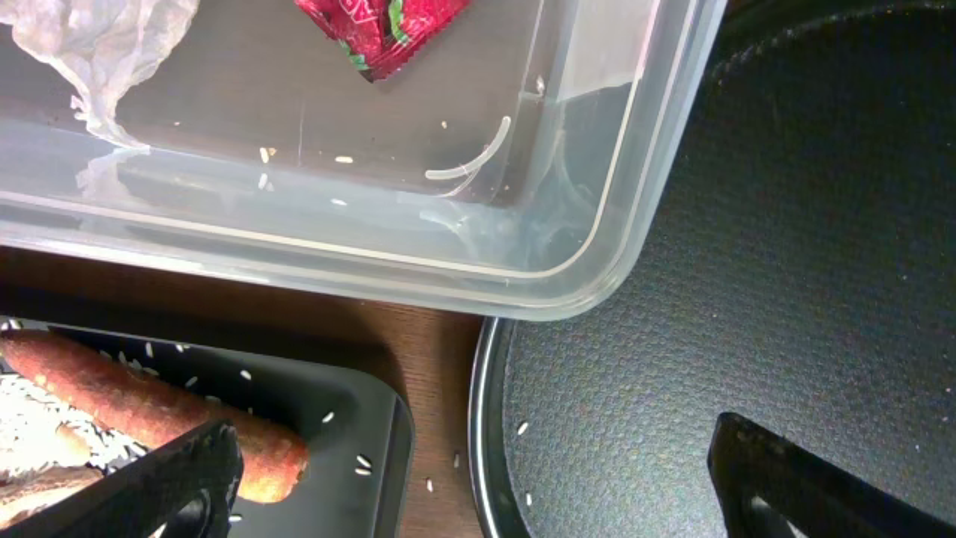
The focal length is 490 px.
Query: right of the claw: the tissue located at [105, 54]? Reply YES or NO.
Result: NO
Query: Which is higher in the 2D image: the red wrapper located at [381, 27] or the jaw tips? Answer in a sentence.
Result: The red wrapper located at [381, 27] is higher in the 2D image.
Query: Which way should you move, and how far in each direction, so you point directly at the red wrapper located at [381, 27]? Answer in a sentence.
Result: You'd go 0.033 metres left and 0.074 metres up.
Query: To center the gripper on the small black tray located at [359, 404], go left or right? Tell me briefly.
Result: Left, judging by the image.
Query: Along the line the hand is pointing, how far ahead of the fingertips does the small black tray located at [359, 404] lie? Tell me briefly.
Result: The small black tray located at [359, 404]: 0.092 metres.
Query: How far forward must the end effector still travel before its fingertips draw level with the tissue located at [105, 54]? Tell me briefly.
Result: 0.104 metres along the approach axis.
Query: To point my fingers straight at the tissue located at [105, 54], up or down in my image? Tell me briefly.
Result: Up, in the camera frame.
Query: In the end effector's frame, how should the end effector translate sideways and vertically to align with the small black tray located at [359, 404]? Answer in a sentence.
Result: Move 0.051 metres left and 0.072 metres down.
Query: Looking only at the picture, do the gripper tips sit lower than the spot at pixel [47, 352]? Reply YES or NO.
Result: YES.
